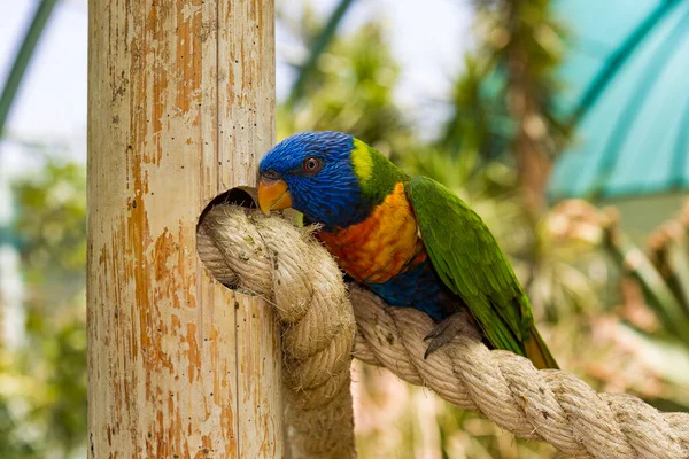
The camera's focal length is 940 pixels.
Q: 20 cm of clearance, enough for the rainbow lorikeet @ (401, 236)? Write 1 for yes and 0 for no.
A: 1
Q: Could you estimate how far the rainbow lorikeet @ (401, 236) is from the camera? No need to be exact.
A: Looks like 52 cm.
